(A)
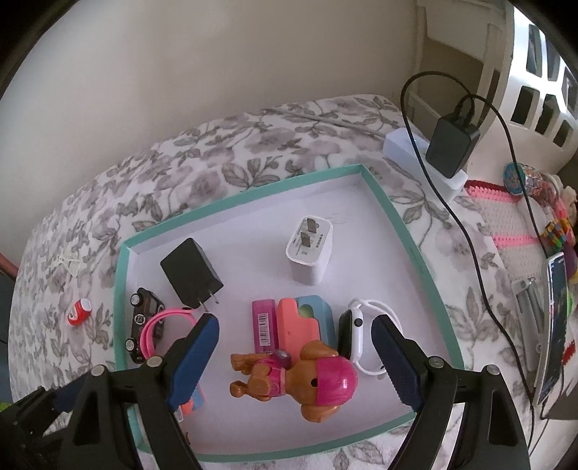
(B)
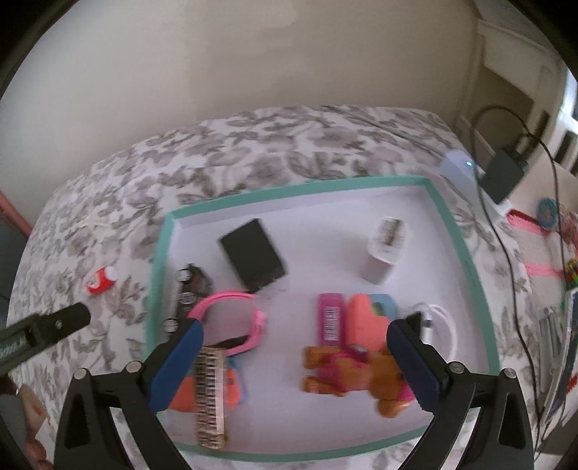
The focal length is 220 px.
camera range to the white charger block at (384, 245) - 6.0 inches
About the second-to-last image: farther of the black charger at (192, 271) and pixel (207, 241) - pixel (207, 241)
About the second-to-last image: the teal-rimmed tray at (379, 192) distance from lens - 7.7 inches
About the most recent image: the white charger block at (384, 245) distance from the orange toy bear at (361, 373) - 3.5 inches
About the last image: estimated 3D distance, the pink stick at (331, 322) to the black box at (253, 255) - 3.2 inches
